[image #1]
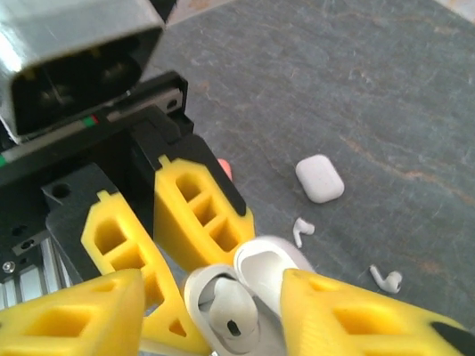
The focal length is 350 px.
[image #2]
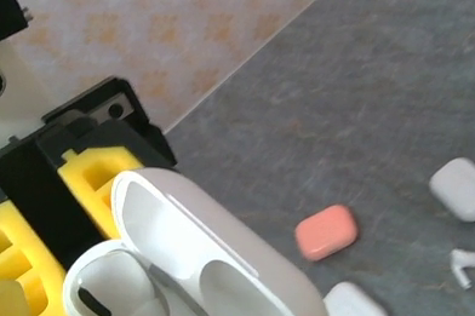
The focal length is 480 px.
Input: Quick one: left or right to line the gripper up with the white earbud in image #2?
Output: right
